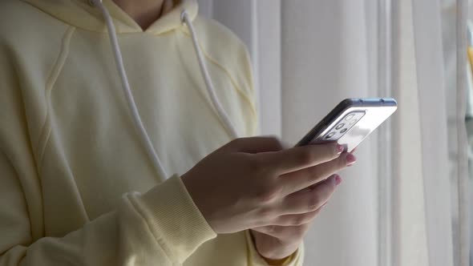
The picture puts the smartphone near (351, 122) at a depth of 85.6 cm.
